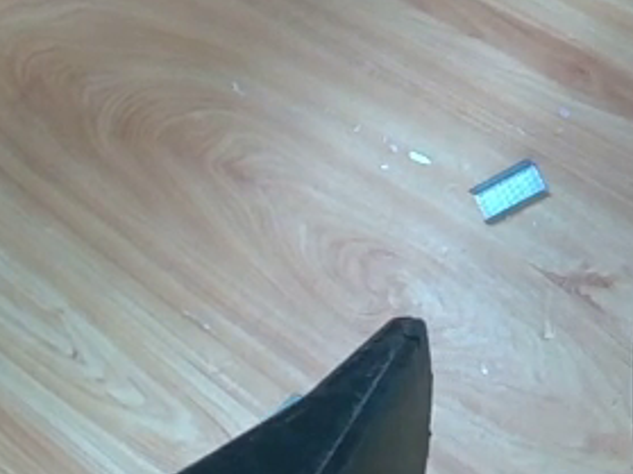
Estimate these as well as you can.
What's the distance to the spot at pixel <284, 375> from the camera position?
approximately 35.9 cm
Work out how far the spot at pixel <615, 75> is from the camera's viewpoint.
approximately 32.3 cm
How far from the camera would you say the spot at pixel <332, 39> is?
approximately 37.1 cm
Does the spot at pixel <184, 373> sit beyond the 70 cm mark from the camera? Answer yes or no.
no
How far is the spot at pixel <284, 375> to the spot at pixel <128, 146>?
approximately 11.2 cm
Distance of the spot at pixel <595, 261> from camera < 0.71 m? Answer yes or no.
yes
